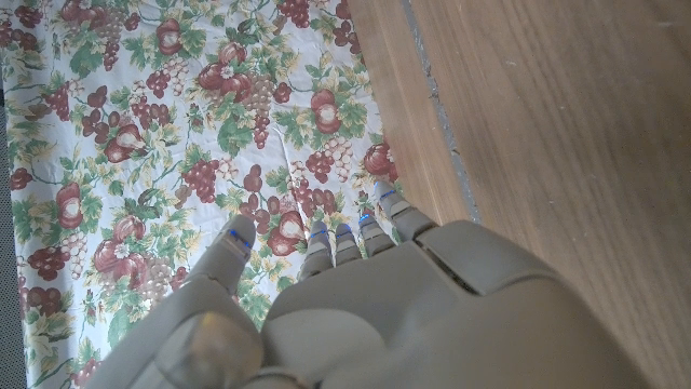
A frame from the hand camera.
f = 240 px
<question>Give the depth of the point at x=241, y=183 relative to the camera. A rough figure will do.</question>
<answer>51 centimetres</answer>
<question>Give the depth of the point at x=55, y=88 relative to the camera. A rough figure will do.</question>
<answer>58 centimetres</answer>
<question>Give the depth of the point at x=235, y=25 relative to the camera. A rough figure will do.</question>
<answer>57 centimetres</answer>
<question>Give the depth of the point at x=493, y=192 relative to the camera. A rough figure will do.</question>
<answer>20 centimetres</answer>
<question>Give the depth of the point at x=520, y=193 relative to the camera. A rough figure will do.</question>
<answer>17 centimetres</answer>
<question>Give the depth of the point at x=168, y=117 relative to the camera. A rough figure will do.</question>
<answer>55 centimetres</answer>
